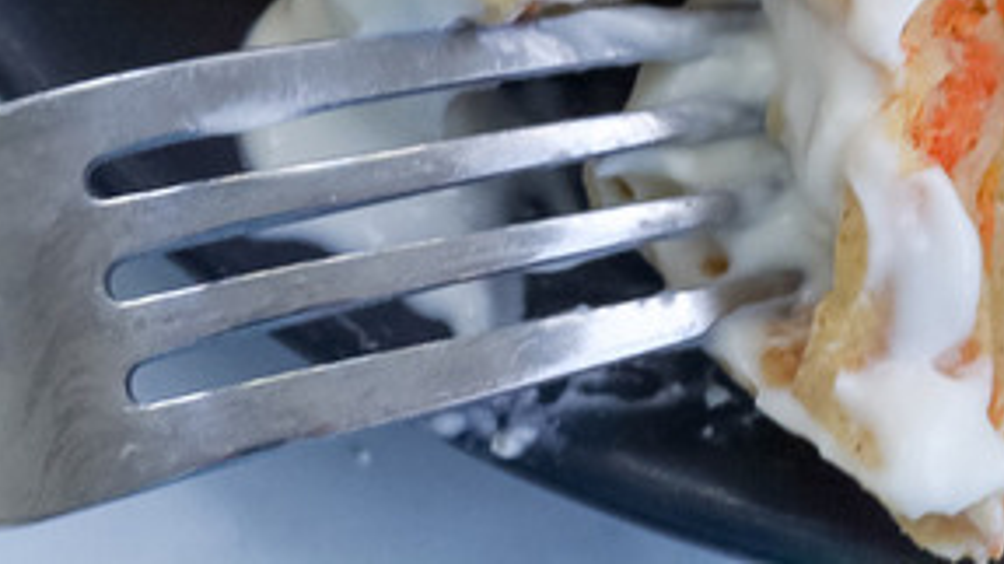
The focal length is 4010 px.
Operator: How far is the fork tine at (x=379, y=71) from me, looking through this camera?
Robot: The camera is 280 millimetres from the fork tine at (x=379, y=71).
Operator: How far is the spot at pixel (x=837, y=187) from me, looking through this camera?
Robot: The camera is 283 millimetres from the spot at pixel (x=837, y=187).
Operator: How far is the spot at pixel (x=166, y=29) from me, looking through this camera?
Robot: The camera is 304 millimetres from the spot at pixel (x=166, y=29).
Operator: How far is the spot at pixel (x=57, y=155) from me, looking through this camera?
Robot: The camera is 273 millimetres from the spot at pixel (x=57, y=155).
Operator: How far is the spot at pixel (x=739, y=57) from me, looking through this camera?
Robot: The camera is 291 millimetres from the spot at pixel (x=739, y=57).
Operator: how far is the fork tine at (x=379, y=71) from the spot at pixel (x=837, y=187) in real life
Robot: Roughly 33 millimetres in a straight line.
